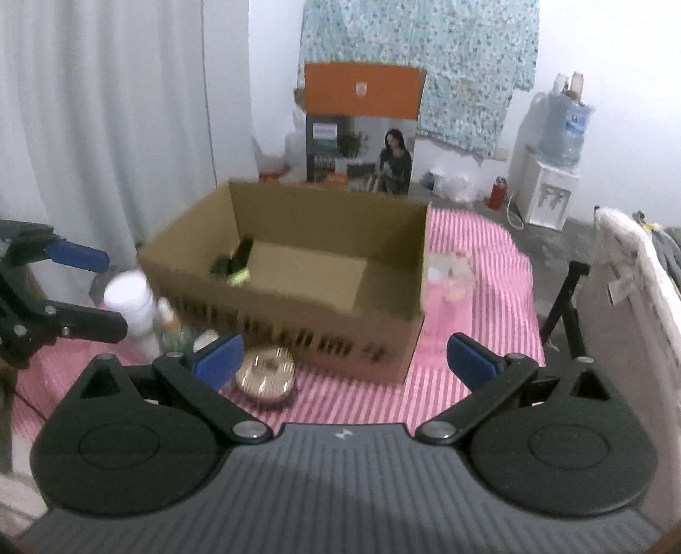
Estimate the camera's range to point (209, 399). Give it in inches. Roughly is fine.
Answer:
3 inches.
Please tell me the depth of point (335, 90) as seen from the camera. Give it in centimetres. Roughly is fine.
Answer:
108 centimetres.
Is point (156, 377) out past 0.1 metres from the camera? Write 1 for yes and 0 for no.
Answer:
0
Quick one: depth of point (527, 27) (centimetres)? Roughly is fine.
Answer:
110 centimetres.
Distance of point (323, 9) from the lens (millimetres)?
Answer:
1421 millimetres.
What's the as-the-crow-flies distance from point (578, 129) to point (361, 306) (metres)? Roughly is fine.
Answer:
1.59 metres.
